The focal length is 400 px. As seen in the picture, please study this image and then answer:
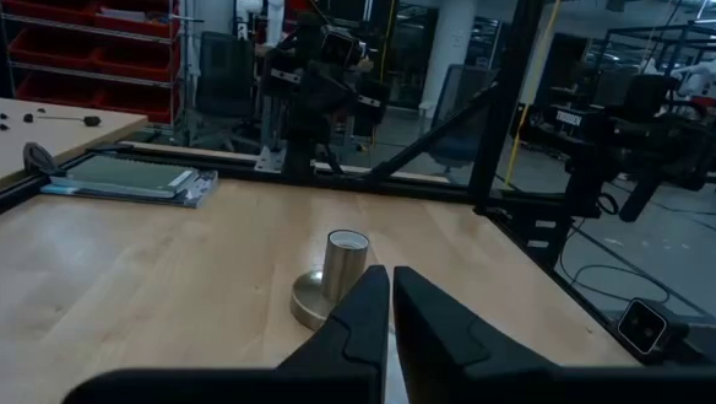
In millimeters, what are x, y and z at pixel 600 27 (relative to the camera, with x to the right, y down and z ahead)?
(2622, -1884, 4347)

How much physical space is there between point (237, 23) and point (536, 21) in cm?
258.7

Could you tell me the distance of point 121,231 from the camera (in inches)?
18.71

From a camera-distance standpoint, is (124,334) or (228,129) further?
(228,129)

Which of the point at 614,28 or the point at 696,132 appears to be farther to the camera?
the point at 614,28

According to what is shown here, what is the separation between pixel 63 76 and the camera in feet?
9.70

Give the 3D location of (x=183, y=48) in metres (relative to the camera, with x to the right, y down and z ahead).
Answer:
(-1.410, -1.235, 3.200)

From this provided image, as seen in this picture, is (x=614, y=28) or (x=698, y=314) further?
(x=614, y=28)

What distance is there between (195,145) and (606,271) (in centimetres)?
329.1

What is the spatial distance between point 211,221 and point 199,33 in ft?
10.88

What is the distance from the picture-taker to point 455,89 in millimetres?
2866

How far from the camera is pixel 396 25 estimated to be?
4.45 meters

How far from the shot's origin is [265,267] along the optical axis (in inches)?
17.79

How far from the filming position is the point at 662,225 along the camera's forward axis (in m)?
3.67

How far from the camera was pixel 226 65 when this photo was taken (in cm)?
336.0

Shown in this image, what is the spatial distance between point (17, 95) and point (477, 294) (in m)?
3.80

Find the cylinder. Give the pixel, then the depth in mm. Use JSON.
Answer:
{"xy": [346, 259], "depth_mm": 364}

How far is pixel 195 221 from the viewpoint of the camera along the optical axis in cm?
53.1
